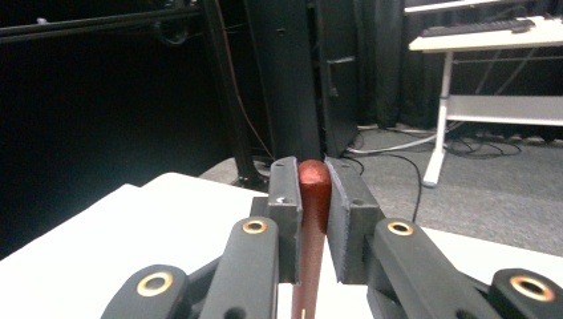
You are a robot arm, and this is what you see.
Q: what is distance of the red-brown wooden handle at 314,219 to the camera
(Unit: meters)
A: The red-brown wooden handle at 314,219 sits about 0.095 m away.
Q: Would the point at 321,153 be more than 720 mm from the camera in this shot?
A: yes
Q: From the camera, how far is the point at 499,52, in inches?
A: Estimated at 65.0 in.
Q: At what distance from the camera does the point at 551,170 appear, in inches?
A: Looks like 62.0 in.
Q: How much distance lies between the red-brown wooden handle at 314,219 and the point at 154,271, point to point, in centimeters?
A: approx 5.2 cm
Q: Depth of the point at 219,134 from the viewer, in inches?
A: Approximately 64.6 in.
